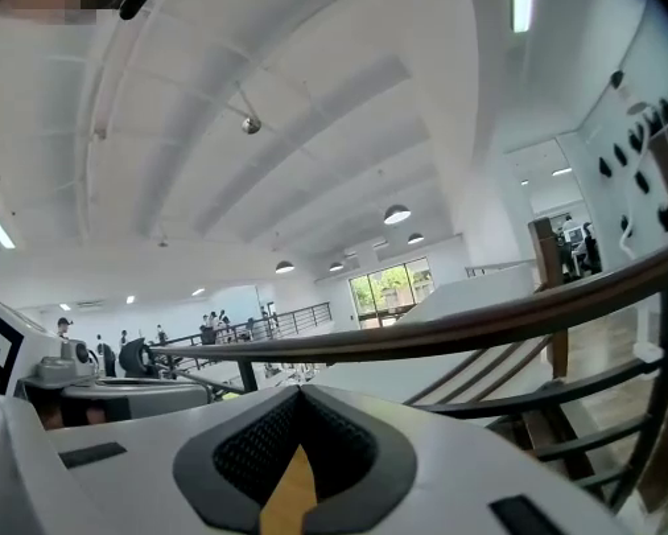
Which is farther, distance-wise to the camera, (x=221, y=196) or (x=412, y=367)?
(x=221, y=196)

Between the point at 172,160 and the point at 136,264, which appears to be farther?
the point at 136,264

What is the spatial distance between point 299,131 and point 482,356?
3600mm

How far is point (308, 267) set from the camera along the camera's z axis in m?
6.722

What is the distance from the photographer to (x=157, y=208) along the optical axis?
2773 millimetres

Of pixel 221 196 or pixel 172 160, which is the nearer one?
pixel 172 160

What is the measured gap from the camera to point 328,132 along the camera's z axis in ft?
9.512

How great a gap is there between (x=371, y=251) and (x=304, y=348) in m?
5.953

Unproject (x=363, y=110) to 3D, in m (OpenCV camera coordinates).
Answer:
(0.507, -2.352, 2.631)

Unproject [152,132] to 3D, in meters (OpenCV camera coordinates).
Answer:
(-2.151, -1.776, 1.621)

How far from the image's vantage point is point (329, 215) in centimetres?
530.5

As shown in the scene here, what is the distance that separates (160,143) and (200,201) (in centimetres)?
161.5

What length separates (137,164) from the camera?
1856mm

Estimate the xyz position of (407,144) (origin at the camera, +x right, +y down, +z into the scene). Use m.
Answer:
(1.439, -2.340, 3.501)

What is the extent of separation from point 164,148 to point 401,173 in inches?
174.74

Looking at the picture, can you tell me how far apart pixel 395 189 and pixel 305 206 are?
2.246 m

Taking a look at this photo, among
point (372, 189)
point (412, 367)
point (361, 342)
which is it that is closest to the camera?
point (361, 342)

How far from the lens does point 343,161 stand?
3633 mm

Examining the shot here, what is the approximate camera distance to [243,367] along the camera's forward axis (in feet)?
2.495

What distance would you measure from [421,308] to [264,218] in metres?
4.141

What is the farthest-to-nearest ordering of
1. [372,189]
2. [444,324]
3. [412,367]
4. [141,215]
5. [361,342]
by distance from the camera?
[372,189]
[141,215]
[412,367]
[361,342]
[444,324]

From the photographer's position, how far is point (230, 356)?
78.1 cm

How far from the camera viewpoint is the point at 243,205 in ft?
13.018
